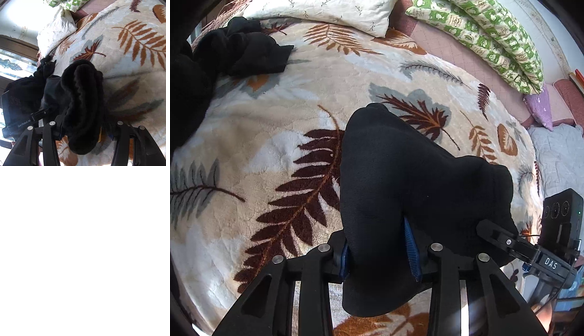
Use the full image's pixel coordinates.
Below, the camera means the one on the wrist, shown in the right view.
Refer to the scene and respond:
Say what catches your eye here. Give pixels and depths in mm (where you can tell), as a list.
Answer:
- purple cushion [540,108]
- black pants [403,176]: 106 mm
- leaf-print blanket [273,129]: 129 mm
- white pillow [330,13]
- green patterned quilt [493,33]
- grey quilt [558,155]

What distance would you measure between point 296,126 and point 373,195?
0.360ft

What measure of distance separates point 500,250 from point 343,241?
156 millimetres

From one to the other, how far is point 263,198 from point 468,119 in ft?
1.148

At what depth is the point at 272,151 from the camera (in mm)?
123

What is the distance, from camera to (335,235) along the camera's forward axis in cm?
9.0

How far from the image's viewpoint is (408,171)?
0.109m

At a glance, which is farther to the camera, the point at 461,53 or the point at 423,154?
the point at 461,53

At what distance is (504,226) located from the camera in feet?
0.428

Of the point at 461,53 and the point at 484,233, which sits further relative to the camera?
the point at 461,53

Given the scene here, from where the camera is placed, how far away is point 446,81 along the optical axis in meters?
0.303

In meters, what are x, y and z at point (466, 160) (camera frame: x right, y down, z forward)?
(0.085, -0.015, 0.138)

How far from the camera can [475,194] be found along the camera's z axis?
5.35 inches

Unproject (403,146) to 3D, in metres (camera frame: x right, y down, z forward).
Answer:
(0.017, -0.020, 0.107)

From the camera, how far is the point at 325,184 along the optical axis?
0.444 feet

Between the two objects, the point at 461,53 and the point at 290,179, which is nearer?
the point at 290,179

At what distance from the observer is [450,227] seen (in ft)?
0.408
